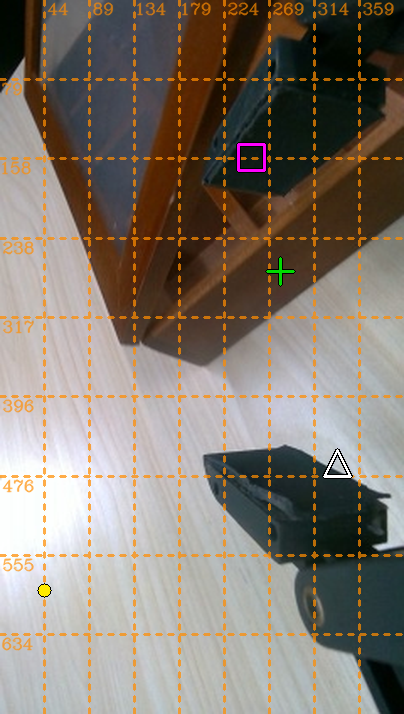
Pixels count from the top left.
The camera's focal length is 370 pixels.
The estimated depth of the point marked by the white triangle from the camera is 16.2 centimeters.
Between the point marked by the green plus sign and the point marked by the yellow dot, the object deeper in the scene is the point marked by the yellow dot.
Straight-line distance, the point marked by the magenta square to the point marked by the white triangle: 13.2 centimeters.
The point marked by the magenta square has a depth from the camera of 8.1 centimeters.
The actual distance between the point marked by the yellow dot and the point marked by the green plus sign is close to 24.9 centimeters.
